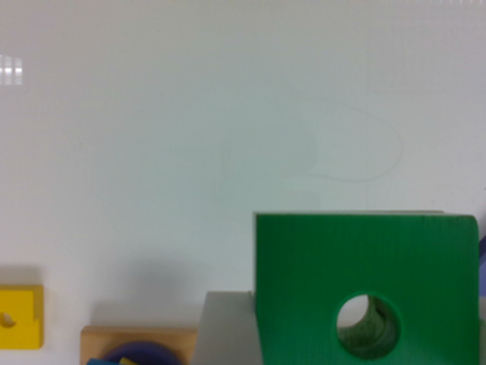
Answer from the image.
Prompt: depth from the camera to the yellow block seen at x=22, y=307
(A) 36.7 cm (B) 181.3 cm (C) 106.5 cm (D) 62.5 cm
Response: A

